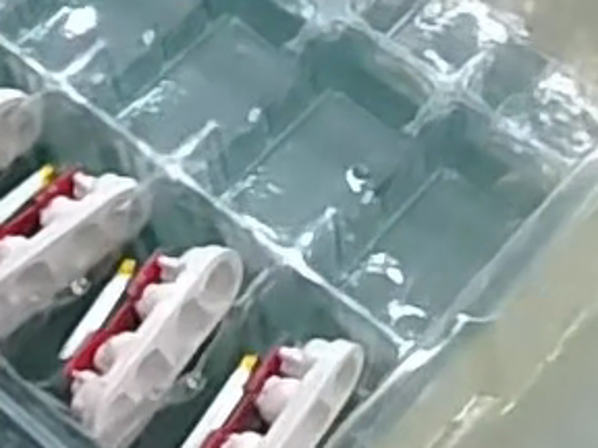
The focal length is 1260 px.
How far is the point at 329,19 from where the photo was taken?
0.375 m

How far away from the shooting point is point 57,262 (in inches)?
13.86

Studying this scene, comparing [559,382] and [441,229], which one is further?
[441,229]

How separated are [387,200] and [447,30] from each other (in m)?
0.065

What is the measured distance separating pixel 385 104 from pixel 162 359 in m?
0.113

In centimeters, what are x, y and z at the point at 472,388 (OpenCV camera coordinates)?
(4.7, 4.4, 33.7)

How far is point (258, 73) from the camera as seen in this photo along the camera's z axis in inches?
16.01

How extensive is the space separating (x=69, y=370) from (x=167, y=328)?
28 millimetres

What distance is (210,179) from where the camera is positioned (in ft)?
1.221

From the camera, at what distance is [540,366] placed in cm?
33.9

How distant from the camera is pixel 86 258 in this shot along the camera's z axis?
0.358 meters

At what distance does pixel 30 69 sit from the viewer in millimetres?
369

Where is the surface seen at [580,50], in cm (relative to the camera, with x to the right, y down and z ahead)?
(8.9, -5.5, 40.0)

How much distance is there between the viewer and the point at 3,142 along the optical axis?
0.372m

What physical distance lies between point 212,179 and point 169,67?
0.157ft

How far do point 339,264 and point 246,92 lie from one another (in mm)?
76

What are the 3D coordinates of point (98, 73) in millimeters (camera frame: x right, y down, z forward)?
(-61, -46, 388)

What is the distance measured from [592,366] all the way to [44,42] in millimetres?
191

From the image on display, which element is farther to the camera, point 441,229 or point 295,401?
point 441,229

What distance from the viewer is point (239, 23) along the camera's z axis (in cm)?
40.6
